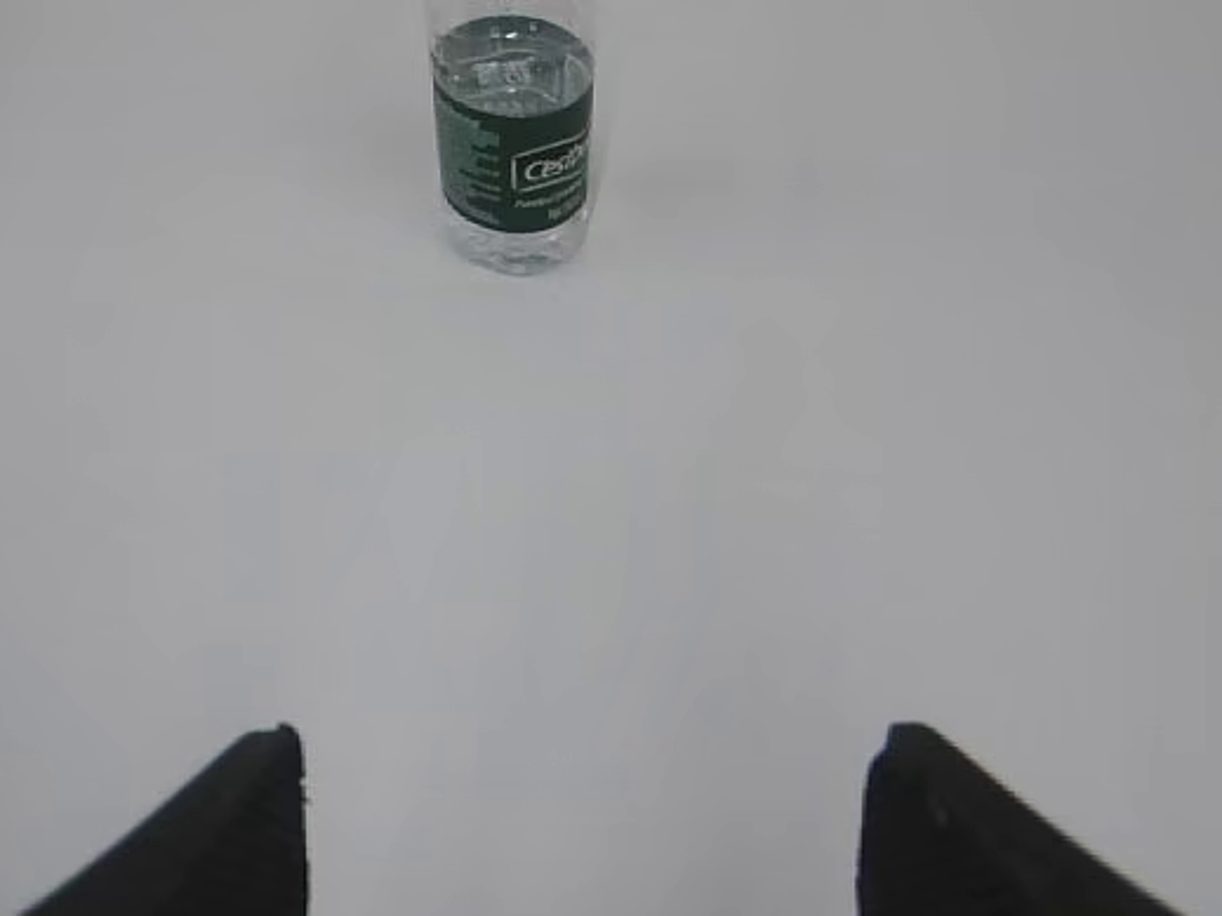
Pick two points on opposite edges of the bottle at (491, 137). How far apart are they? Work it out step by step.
True size ≈ 5.8 cm
Edge pixels: (436, 137), (592, 137)
Apparent size = 592 - 436 = 156 px
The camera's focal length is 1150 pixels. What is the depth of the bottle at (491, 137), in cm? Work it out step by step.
Distance from the camera = focal length × true size / apparent size = 1150 × 5.8 / 156 = 42.8 cm
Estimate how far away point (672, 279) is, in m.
0.475
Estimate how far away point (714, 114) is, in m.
0.531
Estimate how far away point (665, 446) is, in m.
0.429
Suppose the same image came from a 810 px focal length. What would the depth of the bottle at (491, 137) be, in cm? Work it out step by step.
Distance from the camera = focal length × true size / apparent size = 810 × 5.8 / 156 = 30.1 cm
